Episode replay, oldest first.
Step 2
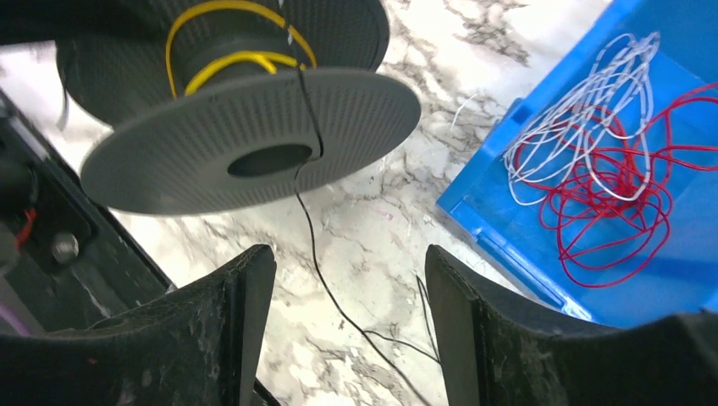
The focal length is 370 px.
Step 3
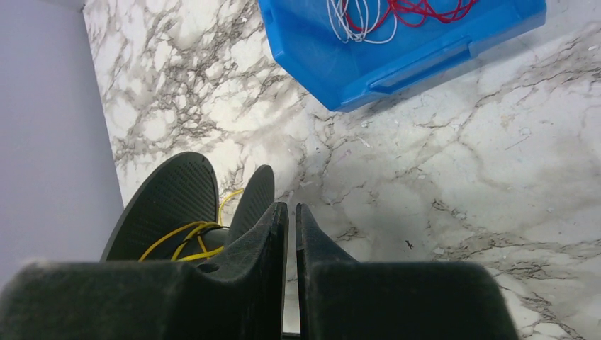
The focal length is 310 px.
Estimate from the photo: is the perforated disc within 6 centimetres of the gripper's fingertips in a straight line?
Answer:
Nope.
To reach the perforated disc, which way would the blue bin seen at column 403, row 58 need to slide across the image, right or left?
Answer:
left
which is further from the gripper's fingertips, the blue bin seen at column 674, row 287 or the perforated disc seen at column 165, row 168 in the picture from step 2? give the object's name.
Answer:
blue bin
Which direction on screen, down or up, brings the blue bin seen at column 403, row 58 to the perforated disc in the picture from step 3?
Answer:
down
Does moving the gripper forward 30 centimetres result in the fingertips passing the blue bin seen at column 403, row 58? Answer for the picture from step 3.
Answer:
Yep.
